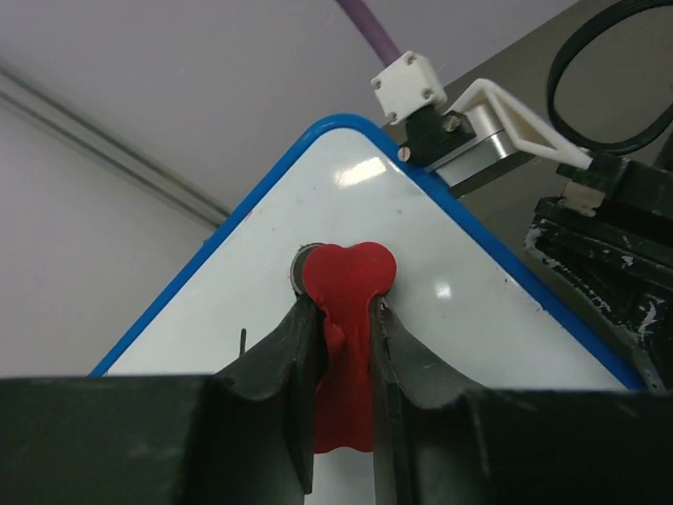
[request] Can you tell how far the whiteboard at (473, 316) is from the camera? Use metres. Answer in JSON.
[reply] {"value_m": 0.165}
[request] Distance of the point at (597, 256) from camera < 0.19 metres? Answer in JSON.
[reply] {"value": true}
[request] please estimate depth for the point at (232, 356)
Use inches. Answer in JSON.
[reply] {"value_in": 6.9}
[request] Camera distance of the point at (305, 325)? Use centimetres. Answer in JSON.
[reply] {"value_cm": 11.3}
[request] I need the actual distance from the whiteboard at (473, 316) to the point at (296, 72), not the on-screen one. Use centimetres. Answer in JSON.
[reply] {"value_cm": 32.7}
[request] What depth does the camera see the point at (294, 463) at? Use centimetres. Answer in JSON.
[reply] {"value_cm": 9.4}
